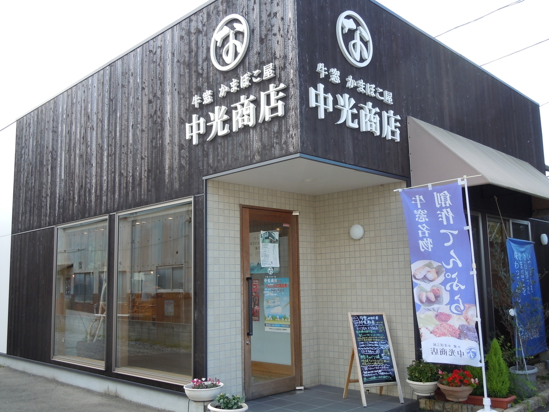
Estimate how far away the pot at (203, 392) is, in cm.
472.0
